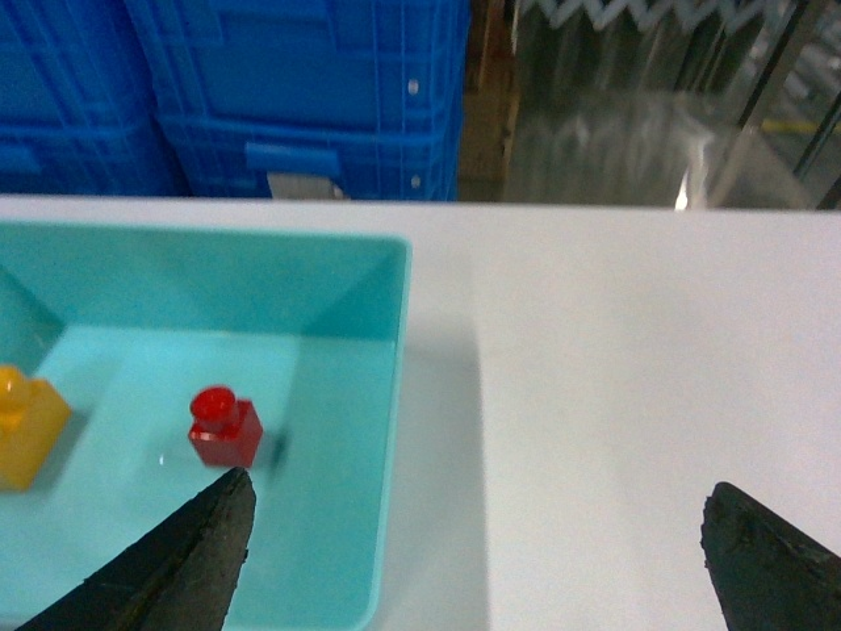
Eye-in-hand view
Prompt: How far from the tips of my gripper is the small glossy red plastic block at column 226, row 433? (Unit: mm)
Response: About 252 mm.

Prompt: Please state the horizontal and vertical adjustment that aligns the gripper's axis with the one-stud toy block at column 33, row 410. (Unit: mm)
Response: 256 mm to the left, 139 mm down.

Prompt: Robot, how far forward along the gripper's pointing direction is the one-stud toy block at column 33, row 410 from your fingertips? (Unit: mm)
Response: About 178 mm.

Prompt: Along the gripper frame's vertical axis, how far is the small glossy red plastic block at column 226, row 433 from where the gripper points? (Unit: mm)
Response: 142 mm down.

